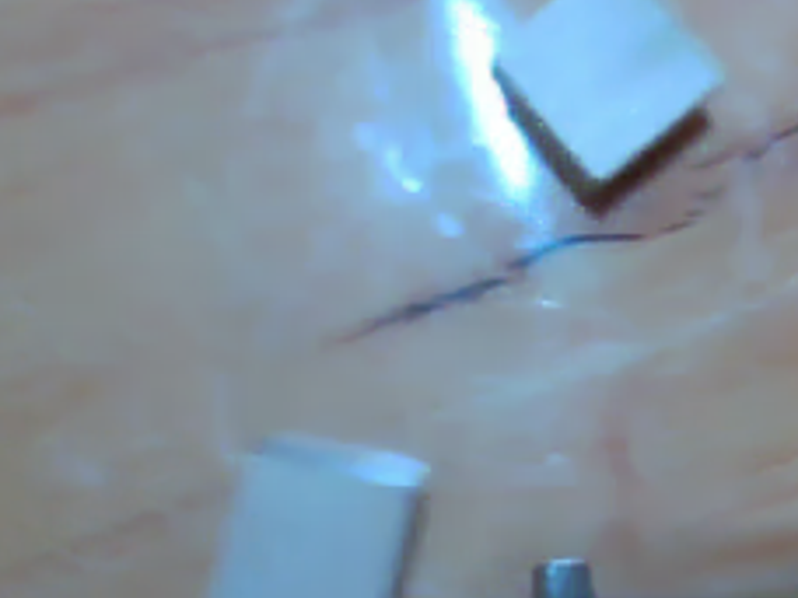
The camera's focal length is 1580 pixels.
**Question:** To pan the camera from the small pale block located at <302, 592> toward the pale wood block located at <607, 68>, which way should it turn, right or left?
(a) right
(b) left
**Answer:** a

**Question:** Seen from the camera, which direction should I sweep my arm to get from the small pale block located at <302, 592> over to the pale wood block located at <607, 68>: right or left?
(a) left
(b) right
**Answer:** b

